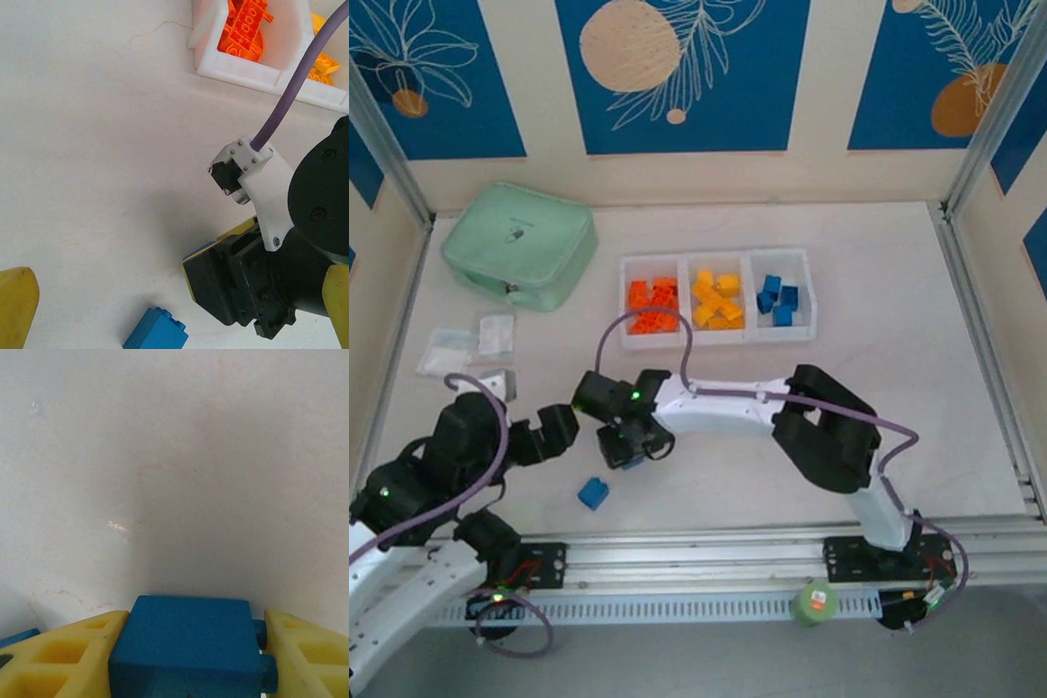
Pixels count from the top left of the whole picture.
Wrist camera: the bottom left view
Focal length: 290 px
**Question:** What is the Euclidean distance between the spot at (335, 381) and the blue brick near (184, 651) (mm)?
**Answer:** ~83 millimeters

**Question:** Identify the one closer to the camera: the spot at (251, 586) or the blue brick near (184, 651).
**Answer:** the blue brick near (184, 651)

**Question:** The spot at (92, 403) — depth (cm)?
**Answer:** ~9.0 centimeters

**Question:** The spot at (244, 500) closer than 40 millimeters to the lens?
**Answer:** no

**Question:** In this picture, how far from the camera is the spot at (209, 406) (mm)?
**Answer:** ~83 millimeters

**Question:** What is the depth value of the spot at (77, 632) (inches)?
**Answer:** ~3.0 inches

